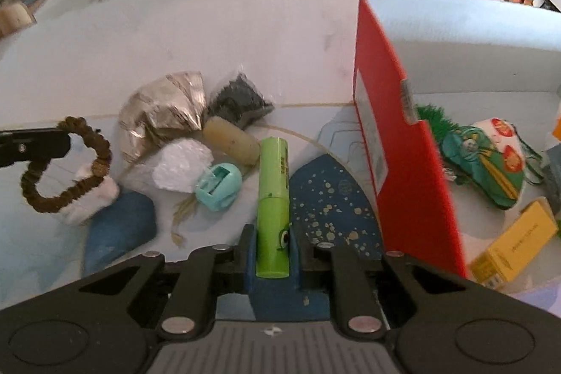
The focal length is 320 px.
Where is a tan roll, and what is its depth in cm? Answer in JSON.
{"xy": [233, 140], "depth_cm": 25.0}
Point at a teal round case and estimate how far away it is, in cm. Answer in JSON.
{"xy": [219, 187], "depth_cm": 23.3}
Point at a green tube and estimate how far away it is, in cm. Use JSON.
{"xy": [273, 208], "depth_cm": 15.2}
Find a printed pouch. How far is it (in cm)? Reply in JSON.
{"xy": [488, 161], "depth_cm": 19.8}
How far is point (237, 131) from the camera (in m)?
0.254
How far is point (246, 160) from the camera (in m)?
0.251
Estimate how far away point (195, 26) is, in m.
0.394
